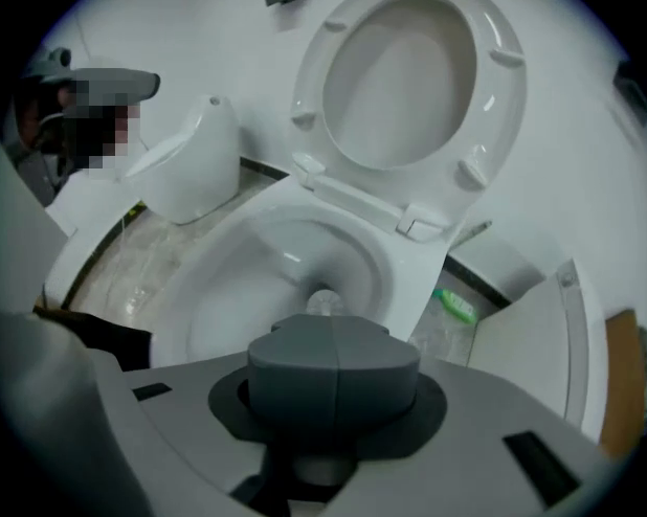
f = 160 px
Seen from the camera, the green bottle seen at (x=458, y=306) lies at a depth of 531 millimeters.
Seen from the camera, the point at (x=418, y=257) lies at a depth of 229 millimeters.
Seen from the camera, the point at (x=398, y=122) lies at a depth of 195 millimeters.
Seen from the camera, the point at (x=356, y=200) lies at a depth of 252 millimeters.
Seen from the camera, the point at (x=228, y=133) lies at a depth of 611 millimeters.
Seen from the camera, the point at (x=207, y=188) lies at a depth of 723 millimeters.
